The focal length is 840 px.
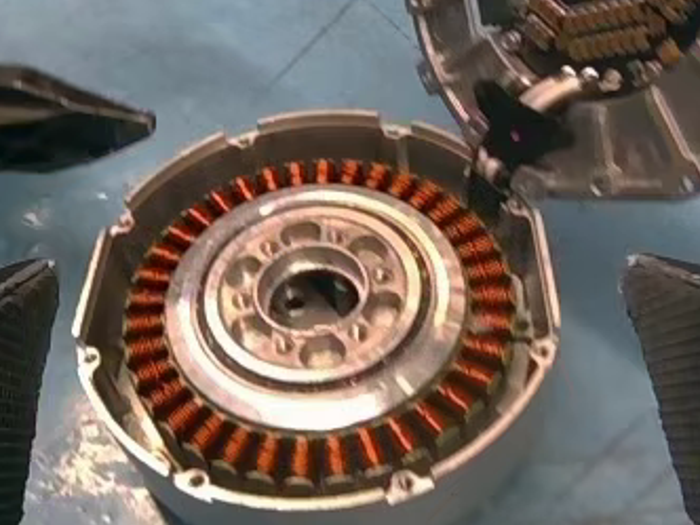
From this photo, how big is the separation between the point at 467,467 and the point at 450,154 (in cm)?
7.1

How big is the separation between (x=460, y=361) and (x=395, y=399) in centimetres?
1.5

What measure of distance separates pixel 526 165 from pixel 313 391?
0.199ft

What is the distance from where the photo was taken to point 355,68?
0.809 ft

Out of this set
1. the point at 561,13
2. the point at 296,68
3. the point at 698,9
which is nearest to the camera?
the point at 698,9

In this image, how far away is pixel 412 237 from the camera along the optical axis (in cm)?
17.4

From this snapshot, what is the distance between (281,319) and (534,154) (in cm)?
5.9

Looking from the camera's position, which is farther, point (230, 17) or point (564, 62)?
point (230, 17)

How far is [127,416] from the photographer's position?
0.157 m

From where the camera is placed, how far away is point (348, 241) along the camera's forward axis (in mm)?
174

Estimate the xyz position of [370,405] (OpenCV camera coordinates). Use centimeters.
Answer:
(0.3, 2.5, 15.2)

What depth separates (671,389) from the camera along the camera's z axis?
9.9cm

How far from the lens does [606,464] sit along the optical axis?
173 millimetres

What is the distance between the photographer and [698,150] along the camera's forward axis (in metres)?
0.140

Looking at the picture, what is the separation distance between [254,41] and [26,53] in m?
0.077

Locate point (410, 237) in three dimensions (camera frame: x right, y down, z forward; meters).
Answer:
(0.012, -0.005, 0.173)

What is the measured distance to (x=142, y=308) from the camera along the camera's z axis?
172 mm

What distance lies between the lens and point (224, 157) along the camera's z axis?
0.190 meters

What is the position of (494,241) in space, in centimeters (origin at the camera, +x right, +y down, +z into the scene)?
(2.9, -0.5, 17.5)

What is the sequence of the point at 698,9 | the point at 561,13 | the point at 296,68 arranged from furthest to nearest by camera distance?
the point at 296,68 → the point at 561,13 → the point at 698,9

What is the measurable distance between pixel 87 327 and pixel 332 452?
0.054 meters

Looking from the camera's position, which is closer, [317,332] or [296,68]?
[317,332]

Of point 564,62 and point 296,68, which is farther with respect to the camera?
point 296,68
